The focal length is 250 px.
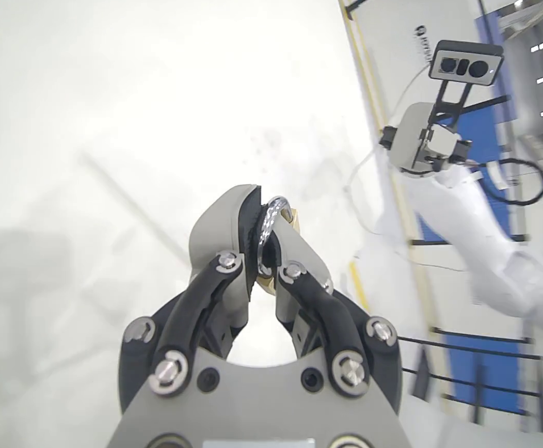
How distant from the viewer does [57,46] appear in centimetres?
15.5

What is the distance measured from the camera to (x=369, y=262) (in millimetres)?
2346

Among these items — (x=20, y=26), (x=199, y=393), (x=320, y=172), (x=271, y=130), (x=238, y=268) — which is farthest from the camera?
(x=320, y=172)

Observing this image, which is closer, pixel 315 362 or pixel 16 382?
pixel 315 362

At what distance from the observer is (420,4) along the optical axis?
2075 millimetres

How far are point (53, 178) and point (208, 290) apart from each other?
0.16 m

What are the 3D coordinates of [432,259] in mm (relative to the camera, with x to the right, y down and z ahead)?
(2072, 464, 3197)

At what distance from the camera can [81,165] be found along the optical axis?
0.553 ft

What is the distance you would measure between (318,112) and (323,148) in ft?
0.22

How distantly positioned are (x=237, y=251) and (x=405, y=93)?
3182mm

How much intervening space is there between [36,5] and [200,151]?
159 millimetres

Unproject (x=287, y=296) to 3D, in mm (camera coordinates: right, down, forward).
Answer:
(6, 25, 88)

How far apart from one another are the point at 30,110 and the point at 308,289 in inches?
8.10

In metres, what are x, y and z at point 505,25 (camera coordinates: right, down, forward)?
(2.536, -2.131, 2.319)

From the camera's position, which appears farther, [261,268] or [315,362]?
[261,268]

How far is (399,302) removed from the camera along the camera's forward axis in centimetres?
295.4

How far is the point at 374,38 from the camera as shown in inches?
95.93

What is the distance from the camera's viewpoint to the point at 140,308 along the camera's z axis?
0.654 ft

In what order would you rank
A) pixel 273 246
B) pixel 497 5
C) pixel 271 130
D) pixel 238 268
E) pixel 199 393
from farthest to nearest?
pixel 497 5 → pixel 271 130 → pixel 273 246 → pixel 238 268 → pixel 199 393

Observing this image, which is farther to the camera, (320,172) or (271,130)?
(320,172)

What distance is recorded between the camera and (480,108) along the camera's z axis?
2.23 meters

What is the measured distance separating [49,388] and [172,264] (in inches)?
4.52

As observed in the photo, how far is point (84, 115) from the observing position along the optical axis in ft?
0.56
